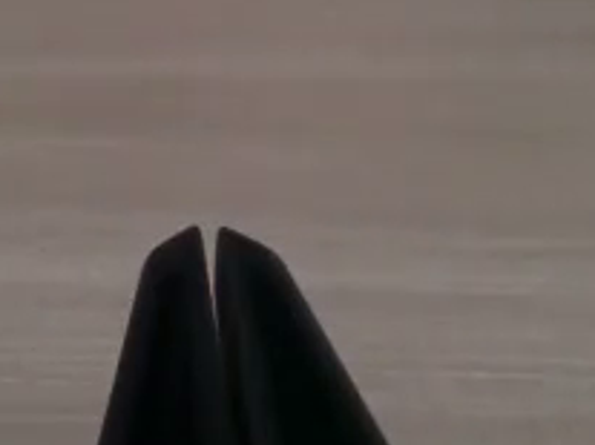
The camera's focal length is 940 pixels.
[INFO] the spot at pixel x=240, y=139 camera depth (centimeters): 49.2
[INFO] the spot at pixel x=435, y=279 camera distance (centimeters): 45.0
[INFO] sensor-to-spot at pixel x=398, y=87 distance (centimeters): 52.2
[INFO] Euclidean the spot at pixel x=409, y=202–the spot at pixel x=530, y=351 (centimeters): 9.2
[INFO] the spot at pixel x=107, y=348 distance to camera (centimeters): 41.3
